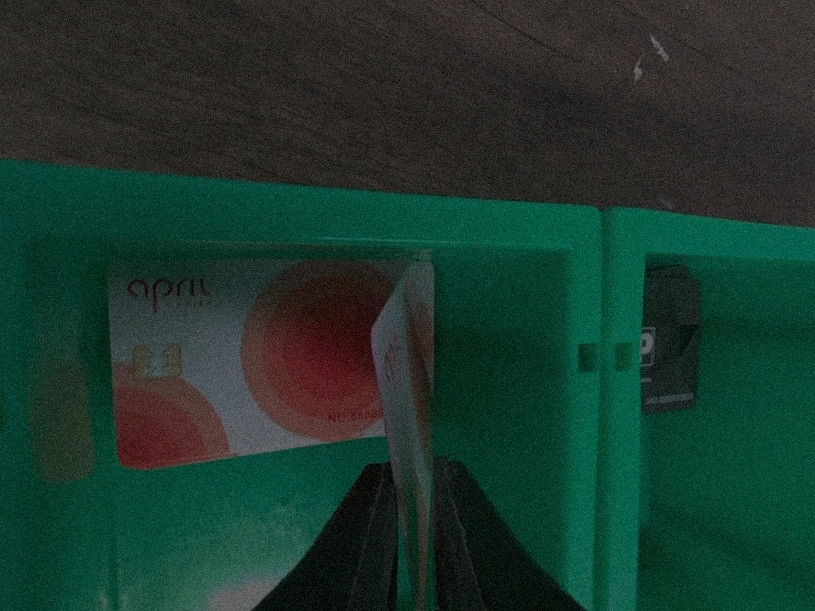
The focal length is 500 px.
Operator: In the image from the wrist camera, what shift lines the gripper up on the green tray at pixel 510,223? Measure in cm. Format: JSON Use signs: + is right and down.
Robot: {"right_cm": 2.0, "down_cm": -4.3}
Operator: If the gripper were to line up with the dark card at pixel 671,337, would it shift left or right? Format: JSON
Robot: {"answer": "right"}
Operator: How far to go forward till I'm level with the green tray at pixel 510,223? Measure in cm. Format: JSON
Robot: {"answer_cm": 3.3}
